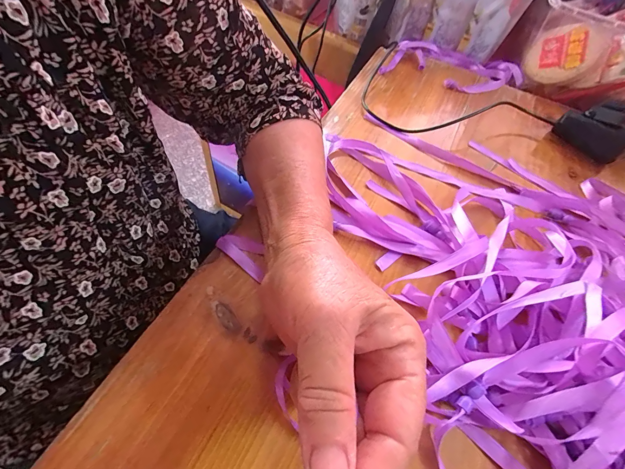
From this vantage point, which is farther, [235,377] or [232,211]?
[232,211]

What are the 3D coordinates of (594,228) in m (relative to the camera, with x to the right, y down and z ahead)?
(0.260, -0.005, 0.292)

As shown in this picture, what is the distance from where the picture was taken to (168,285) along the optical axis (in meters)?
0.334

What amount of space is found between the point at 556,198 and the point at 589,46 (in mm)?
255

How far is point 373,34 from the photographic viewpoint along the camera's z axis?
1.523ft

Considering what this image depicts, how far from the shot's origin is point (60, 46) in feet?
0.571

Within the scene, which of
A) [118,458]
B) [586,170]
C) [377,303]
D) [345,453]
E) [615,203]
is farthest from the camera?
[586,170]

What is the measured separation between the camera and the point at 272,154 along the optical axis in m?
0.242

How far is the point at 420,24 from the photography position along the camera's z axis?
0.479 m

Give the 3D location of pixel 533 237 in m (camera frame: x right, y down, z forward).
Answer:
(0.199, 0.003, 0.286)

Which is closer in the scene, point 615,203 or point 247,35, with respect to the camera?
point 247,35

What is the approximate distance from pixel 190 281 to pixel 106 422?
0.096 metres

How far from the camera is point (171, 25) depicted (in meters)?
0.213

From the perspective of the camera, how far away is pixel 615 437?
0.170m

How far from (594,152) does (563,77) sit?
0.141 meters

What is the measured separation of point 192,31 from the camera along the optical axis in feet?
0.729

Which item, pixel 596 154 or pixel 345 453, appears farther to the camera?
pixel 596 154

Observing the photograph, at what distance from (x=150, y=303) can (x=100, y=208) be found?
11.9cm

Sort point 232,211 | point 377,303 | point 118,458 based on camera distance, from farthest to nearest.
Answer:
1. point 232,211
2. point 118,458
3. point 377,303

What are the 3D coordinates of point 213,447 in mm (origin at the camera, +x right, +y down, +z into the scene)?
(-56, 122, 180)

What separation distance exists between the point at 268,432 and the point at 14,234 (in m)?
0.196

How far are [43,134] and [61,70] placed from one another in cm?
3.8

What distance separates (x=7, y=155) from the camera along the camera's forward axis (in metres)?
0.174
